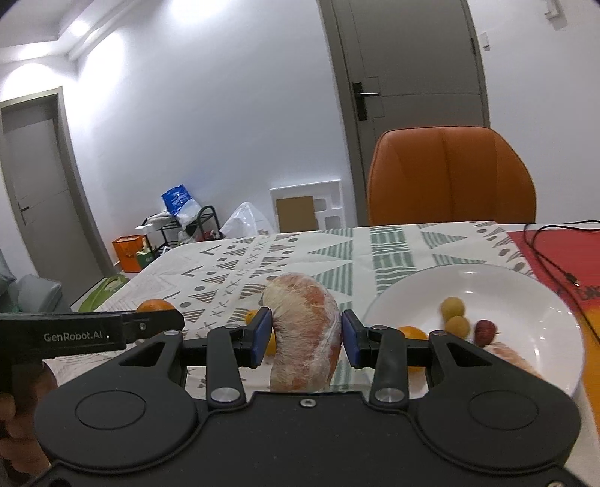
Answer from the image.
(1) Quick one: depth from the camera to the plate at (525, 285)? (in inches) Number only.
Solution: 8.8
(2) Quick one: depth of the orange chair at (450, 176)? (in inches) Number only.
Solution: 26.3
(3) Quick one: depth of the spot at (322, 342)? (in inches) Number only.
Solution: 4.7
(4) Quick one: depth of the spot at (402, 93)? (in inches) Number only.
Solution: 53.4
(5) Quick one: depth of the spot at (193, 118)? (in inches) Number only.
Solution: 66.4
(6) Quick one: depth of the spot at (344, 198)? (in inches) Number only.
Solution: 67.8
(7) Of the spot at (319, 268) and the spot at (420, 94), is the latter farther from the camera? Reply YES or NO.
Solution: YES
